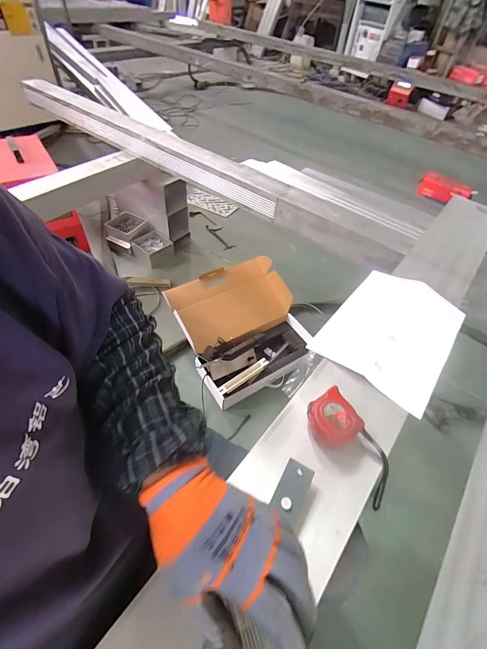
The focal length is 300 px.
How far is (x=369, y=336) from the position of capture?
1.763 feet

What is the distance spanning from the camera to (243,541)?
0.246 metres

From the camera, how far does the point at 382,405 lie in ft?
1.541

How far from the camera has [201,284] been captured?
1233mm

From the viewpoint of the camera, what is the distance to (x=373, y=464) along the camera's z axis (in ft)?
1.348

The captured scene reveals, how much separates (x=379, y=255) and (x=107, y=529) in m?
0.894

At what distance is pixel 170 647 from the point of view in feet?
0.939

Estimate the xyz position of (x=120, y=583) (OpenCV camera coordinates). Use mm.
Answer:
(-126, 265, 306)

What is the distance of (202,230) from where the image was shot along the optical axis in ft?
5.618

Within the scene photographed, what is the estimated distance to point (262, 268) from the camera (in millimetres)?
1259

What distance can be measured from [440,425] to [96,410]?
1166 millimetres

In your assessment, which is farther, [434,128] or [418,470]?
[434,128]

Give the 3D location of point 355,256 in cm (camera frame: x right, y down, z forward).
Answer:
(34.4, -21.1, 92.6)

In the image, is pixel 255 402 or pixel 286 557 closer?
pixel 286 557

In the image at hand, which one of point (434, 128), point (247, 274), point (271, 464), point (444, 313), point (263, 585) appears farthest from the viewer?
point (434, 128)

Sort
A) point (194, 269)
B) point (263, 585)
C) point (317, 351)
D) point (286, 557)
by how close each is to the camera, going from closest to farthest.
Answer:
point (263, 585) → point (286, 557) → point (317, 351) → point (194, 269)

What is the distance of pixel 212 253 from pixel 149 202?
1.270ft

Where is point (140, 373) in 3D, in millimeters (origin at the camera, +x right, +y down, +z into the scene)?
(-111, 52, 321)

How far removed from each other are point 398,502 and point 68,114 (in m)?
2.005

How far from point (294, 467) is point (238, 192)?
909mm

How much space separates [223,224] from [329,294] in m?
0.768

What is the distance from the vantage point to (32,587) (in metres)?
0.208

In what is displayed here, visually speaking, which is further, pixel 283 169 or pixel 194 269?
pixel 283 169
